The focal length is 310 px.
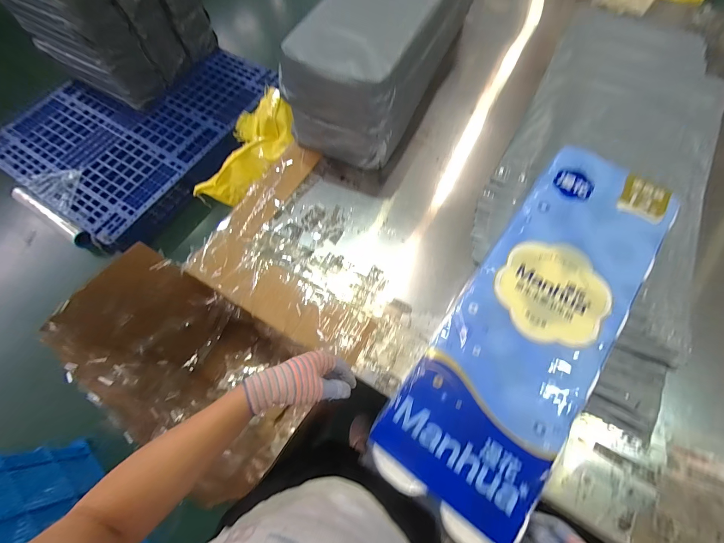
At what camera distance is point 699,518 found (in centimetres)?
45.0

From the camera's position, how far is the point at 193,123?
5.653ft

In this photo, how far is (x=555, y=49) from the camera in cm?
82.2

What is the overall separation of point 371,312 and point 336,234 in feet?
0.606

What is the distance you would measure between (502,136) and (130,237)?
5.336 ft

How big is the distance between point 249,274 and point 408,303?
319mm

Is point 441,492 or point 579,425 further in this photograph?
point 579,425

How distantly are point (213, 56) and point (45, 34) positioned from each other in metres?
0.806

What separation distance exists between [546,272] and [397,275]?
25.2 centimetres

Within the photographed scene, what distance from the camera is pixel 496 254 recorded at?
1.618ft

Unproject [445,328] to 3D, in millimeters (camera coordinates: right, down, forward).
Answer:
(124, 84, 462)

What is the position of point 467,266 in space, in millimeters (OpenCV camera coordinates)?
(209, -10, 614)

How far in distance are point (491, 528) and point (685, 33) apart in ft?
4.440

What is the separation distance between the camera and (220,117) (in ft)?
5.802

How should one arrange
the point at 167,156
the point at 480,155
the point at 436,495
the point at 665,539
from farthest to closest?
the point at 167,156 → the point at 480,155 → the point at 665,539 → the point at 436,495

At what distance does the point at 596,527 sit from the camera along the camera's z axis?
45.6 centimetres

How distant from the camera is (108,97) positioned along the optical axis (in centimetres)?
186.6

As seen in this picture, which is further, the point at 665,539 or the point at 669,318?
the point at 669,318

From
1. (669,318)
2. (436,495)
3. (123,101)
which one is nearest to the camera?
(436,495)

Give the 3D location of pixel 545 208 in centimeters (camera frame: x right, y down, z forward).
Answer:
(30.7, -10.6, 51.7)

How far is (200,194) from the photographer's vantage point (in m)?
1.041

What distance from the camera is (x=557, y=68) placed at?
2.617ft

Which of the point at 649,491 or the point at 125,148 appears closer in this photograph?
the point at 649,491
